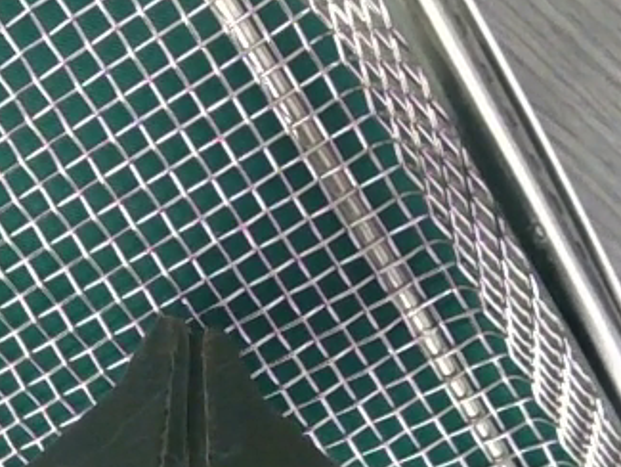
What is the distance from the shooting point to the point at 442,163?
125mm

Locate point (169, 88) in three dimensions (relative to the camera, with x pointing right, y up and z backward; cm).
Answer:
(-2.5, 2.5, -14.1)

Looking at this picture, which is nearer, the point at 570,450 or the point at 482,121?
the point at 482,121

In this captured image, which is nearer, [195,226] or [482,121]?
[482,121]

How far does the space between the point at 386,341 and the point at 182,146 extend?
5.2cm

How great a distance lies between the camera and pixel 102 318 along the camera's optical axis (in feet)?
0.494

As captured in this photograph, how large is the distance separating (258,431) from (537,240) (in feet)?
0.120

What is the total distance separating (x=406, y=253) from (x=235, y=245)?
3.1 centimetres

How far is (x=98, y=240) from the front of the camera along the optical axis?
0.482 feet

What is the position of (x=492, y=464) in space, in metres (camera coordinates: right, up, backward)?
(0.034, -0.044, -0.163)

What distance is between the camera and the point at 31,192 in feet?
0.468

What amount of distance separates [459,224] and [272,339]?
4.1 centimetres

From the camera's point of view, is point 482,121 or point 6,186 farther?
point 6,186

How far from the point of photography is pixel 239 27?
0.140 metres

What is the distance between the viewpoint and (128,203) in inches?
5.73

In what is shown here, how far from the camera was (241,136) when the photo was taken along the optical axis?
14.4 cm

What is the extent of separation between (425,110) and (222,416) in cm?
4.8

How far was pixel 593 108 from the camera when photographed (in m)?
0.151

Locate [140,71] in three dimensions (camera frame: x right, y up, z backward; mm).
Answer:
(-29, 28, -140)

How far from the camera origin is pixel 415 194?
14.8 cm

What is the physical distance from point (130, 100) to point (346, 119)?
3.7 centimetres
